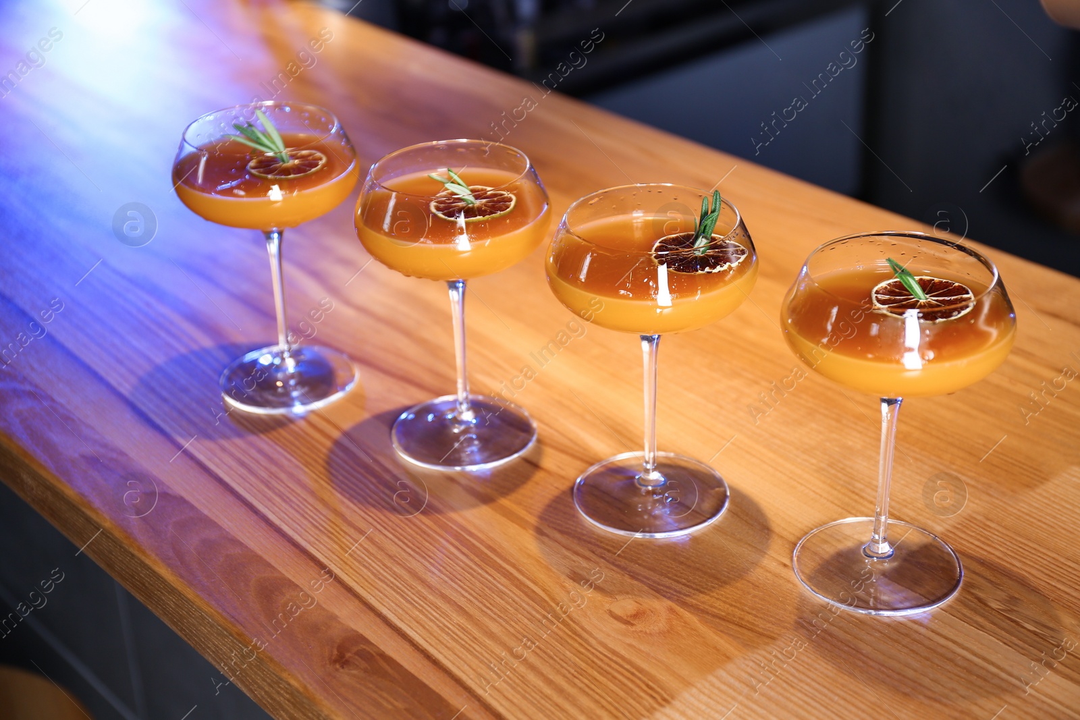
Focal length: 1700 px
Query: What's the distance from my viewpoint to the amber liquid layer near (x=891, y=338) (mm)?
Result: 754
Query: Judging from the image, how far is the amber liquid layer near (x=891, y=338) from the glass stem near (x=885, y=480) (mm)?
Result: 85
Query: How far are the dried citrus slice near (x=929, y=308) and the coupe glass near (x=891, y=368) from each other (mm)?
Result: 32
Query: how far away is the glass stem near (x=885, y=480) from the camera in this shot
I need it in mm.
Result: 807
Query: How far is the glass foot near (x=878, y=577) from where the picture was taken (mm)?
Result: 806
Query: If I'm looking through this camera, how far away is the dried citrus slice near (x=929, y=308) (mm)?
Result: 759
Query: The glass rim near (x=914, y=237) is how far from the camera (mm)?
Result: 805
